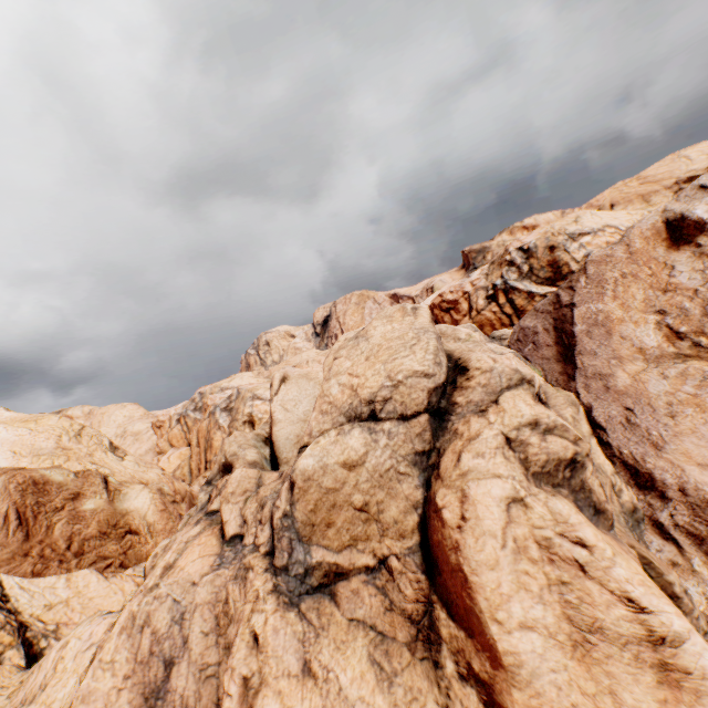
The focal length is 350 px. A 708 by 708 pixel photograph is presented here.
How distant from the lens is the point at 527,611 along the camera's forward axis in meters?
3.56

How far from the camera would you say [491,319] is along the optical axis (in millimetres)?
58812

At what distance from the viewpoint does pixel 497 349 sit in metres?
7.67

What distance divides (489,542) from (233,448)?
26.2 feet

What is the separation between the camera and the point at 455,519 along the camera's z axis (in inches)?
169

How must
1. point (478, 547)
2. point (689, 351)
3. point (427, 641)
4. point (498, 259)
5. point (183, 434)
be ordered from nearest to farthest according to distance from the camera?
point (478, 547)
point (427, 641)
point (689, 351)
point (498, 259)
point (183, 434)

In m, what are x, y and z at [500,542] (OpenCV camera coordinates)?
(1.61, 2.07, 3.88)

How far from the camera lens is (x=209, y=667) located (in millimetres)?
5383

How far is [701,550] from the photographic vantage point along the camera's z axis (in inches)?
185

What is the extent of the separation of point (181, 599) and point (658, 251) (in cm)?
995

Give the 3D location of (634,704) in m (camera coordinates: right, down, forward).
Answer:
(2.36, 2.95, 2.98)

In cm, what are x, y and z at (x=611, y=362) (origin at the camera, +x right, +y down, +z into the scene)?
(439, 14, 604)

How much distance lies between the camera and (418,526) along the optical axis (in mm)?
5094

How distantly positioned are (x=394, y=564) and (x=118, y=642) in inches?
173

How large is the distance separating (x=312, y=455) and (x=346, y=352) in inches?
76.9

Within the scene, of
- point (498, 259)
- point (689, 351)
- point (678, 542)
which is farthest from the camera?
point (498, 259)

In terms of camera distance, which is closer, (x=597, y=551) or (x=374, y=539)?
(x=597, y=551)

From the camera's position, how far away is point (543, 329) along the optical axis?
7.20 m

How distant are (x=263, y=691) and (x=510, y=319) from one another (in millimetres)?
59285

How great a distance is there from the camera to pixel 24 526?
23.7 meters

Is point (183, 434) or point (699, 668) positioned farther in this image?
point (183, 434)

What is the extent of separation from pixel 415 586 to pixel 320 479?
1.97 metres
